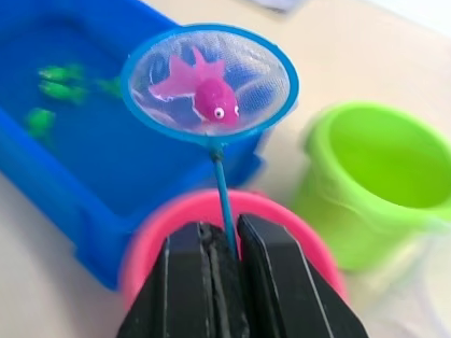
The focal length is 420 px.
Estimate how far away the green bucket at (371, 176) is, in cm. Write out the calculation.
Actual size: about 9.8 cm
Edges: (334, 108), (406, 238)
Size in the image = sqrt((406 - 334)^2 + (238 - 108)^2) = 149 px
Depth = focal length * actual size / size in the image = 420 * 9.8 / 149 = 27.6 cm
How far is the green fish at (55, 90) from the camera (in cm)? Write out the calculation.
Actual size: about 3.8 cm
Edges: (40, 88), (84, 96)
Size in the image = sqrt((84 - 40)^2 + (96 - 88)^2) = 45 px
Depth = focal length * actual size / size in the image = 420 * 3.8 / 45 = 35.5 cm
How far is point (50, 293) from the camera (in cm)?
26.0
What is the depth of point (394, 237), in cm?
26.4
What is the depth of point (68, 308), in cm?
25.7
